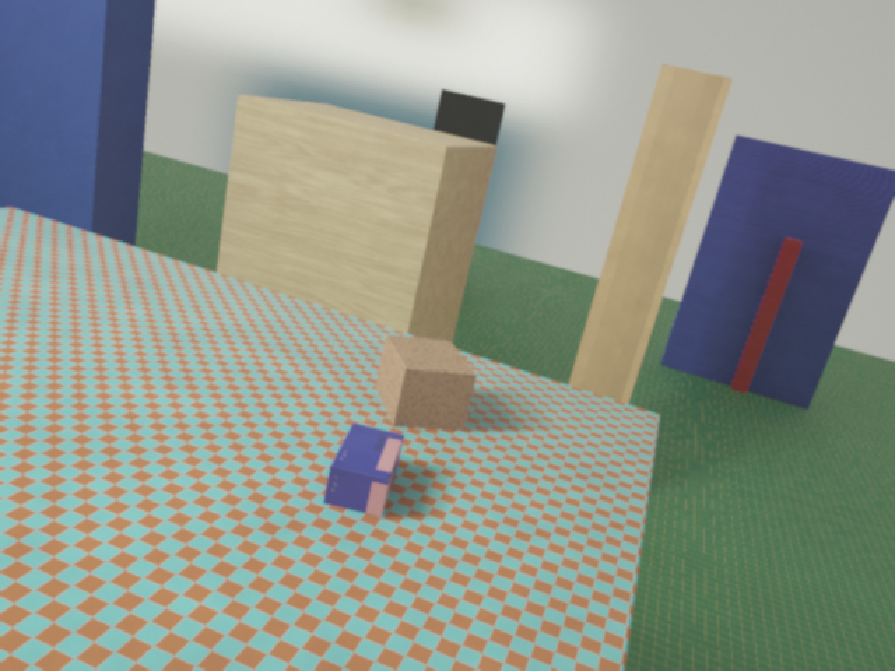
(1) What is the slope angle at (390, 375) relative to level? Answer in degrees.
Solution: 90
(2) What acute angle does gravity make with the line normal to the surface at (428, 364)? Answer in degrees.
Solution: 1
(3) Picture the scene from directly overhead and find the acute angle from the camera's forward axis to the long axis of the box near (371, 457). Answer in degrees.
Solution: 1
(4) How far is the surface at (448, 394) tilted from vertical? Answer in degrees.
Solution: 0
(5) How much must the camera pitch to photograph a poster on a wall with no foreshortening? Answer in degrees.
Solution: 18
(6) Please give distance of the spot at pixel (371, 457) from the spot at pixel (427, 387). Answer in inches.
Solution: 6
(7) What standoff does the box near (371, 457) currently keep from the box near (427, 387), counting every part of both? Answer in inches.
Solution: 3
